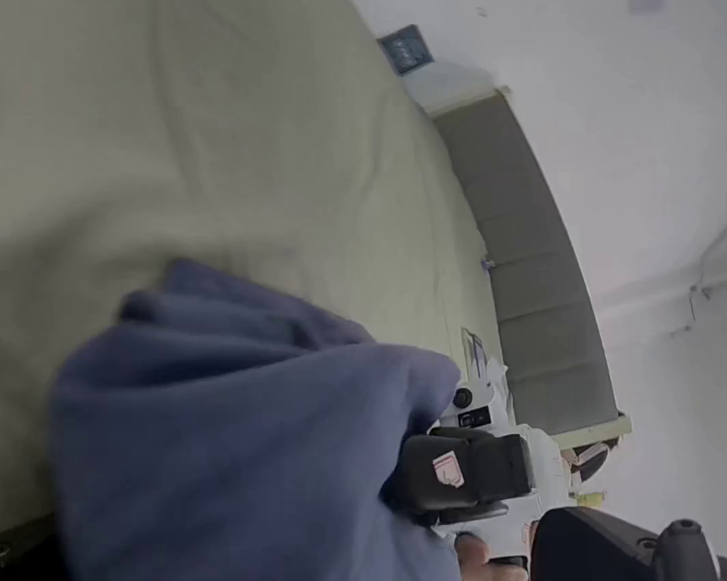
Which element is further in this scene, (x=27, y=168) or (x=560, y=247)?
(x=560, y=247)

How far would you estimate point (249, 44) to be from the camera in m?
0.228

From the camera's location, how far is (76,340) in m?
0.079

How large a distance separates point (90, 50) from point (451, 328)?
0.535 m

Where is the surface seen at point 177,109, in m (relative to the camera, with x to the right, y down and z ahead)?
(-0.078, -0.081, 0.145)

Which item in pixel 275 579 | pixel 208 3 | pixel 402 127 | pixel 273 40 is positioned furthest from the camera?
pixel 402 127

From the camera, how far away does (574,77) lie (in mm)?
1292

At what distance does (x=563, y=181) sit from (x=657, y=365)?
188.4 cm

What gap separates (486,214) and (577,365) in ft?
1.637

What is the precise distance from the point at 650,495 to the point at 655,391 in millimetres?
798

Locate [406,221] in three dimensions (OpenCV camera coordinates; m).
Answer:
(0.054, -0.086, 0.480)

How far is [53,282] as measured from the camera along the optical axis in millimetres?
78

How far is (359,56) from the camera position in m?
0.628

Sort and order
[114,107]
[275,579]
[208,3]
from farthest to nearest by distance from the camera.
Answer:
[208,3] > [114,107] > [275,579]

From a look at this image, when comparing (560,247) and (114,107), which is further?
(560,247)

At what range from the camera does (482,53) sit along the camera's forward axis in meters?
1.174

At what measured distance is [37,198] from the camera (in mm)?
78

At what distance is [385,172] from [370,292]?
225 millimetres

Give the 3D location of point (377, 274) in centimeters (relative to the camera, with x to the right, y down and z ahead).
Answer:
(1.2, -1.3, 31.9)

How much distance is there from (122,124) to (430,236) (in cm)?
52.2

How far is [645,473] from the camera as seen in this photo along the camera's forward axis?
7.301 ft

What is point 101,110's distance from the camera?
0.105 metres

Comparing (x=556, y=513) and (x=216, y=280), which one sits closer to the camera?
(x=556, y=513)
